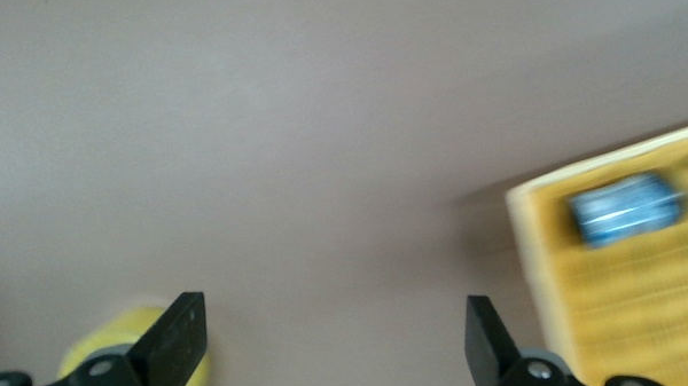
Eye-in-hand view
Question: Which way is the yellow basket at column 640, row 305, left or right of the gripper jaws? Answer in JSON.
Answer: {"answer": "right"}

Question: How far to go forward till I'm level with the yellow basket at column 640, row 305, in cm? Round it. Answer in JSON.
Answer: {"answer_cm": 22}

